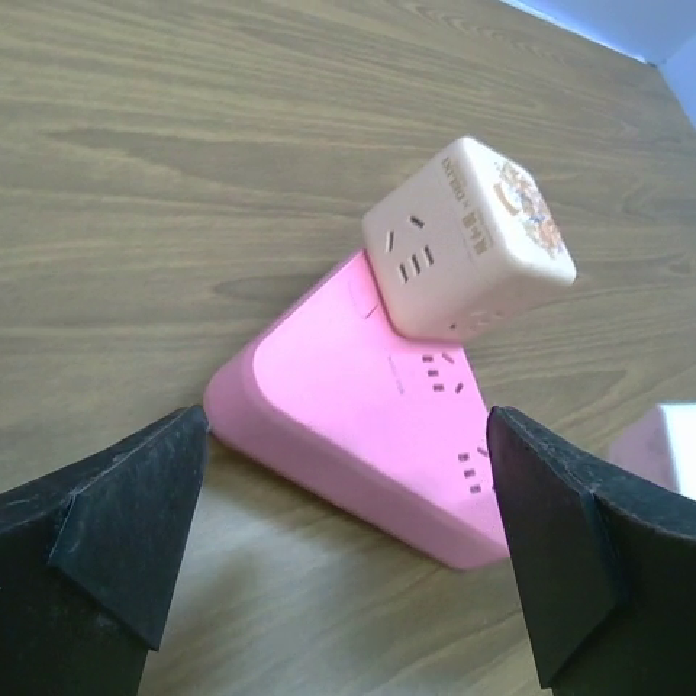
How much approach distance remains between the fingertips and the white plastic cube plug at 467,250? about 2.7 inches
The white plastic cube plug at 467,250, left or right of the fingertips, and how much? right by 1.6 inches
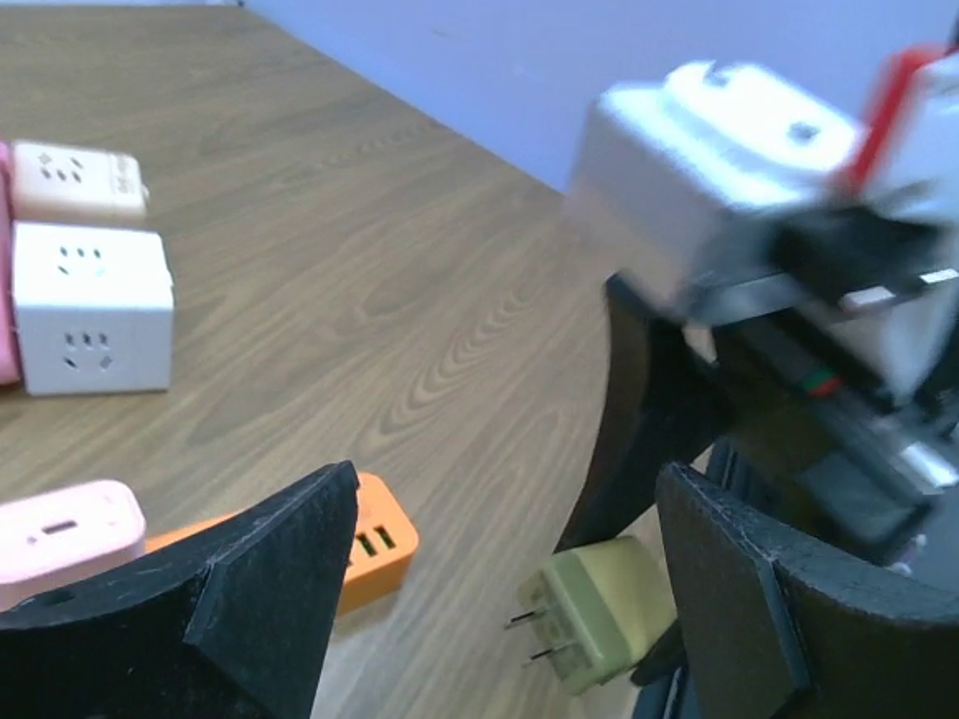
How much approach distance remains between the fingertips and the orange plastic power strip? about 2.1 inches
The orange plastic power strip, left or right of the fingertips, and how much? left by 2.3 inches
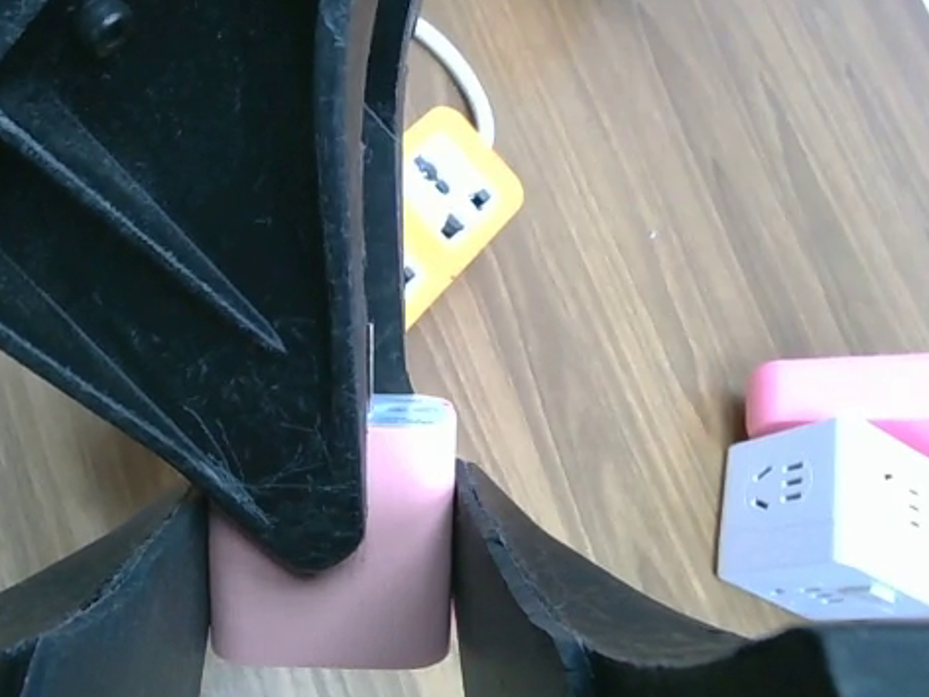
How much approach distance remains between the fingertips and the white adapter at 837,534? about 2.0 inches
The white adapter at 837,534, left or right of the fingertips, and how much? right by 6.8 inches
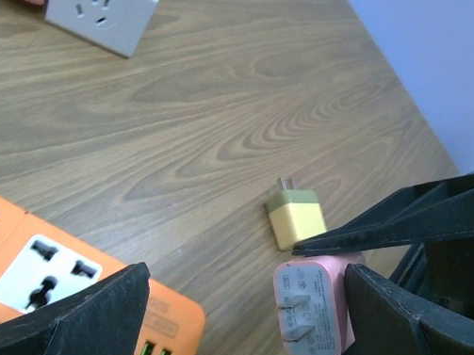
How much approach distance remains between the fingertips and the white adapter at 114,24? about 7.4 inches
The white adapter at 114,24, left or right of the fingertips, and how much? left by 3.7 inches
